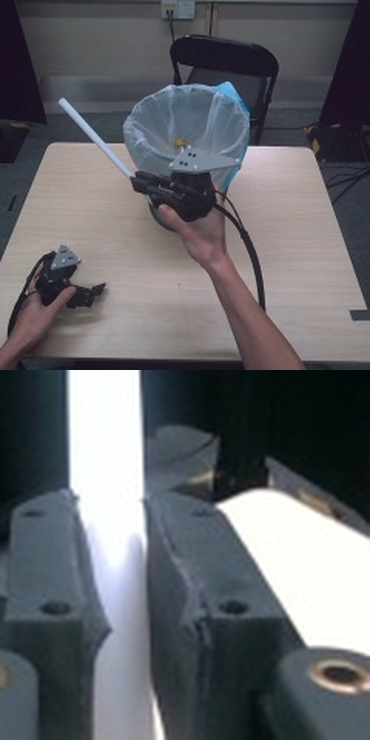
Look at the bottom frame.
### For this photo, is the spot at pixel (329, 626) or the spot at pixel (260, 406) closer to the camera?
The spot at pixel (329, 626).

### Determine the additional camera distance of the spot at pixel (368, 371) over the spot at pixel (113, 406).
~1.364 m.

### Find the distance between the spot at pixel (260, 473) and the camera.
~1.841 m.

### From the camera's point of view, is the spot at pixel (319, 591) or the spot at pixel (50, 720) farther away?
The spot at pixel (319, 591).

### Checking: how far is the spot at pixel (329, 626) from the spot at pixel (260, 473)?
~1.323 m.

